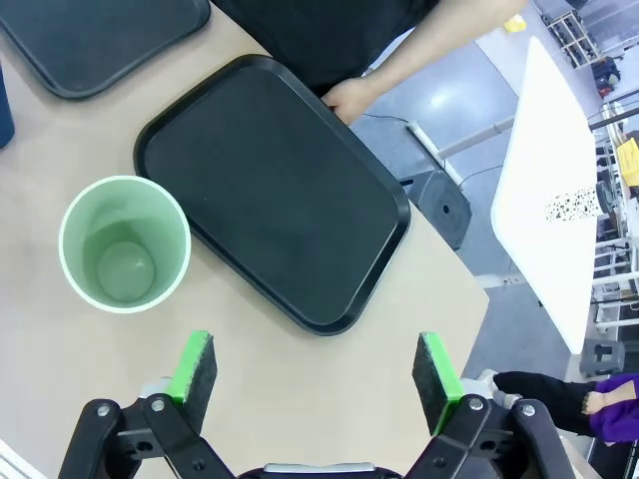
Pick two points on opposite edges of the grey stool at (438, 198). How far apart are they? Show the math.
Physical size ≈ 29.7 cm
Edge pixels: (419, 174), (466, 232)
Size in pixels = √((466 - 419)² + (232 - 174)²) = 75 px
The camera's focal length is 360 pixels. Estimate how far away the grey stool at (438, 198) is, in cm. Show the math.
Depth = focal length · physical size / size in pixels = 360 · 29.7 / 75 = 142.6 cm
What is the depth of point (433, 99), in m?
2.115
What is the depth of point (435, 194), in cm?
131.8
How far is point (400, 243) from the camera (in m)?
0.508
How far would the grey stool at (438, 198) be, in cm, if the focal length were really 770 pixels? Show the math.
Depth = focal length · physical size / size in pixels = 770 · 29.7 / 75 = 304.9 cm
